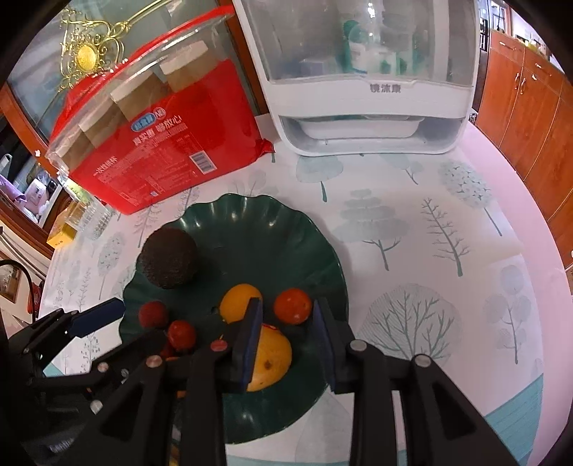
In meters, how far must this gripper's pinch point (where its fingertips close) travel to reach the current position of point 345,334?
0.048

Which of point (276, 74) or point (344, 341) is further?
point (276, 74)

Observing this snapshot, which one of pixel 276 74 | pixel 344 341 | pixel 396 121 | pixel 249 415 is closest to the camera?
pixel 344 341

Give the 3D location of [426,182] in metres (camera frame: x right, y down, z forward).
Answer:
(0.166, -0.076, 0.215)

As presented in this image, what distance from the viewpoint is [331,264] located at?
0.169m

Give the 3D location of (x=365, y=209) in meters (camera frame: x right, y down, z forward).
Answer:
(0.082, -0.038, 0.215)

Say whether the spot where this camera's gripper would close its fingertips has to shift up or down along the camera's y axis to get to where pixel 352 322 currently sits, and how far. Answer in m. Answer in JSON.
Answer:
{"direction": "down", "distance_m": 0.026}

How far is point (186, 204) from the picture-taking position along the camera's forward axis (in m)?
0.286

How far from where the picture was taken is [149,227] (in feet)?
0.935

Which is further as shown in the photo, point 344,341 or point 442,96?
point 442,96

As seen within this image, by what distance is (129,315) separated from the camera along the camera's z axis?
193 millimetres

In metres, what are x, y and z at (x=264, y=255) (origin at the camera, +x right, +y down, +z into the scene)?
(-0.021, 0.008, 0.205)

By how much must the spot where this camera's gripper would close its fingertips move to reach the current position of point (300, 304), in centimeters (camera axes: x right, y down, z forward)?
(0.9, 0.6, 2.8)

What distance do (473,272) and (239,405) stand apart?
0.246 meters

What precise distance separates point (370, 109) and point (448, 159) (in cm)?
14.8

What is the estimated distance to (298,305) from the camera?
15.7 cm

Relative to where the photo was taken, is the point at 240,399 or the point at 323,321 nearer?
the point at 323,321

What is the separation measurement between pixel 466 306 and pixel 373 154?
0.212m

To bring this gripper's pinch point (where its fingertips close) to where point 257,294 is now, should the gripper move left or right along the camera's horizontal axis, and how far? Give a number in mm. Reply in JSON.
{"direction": "left", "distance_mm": 25}

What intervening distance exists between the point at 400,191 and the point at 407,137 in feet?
0.293

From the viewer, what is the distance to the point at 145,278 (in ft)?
0.710

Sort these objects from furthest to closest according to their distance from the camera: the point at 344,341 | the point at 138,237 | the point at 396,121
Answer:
the point at 138,237 → the point at 396,121 → the point at 344,341

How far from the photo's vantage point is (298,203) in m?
0.238

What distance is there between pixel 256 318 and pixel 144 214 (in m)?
0.314

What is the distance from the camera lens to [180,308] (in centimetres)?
19.9

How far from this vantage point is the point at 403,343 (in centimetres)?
14.8

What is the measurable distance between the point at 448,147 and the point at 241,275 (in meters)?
0.311
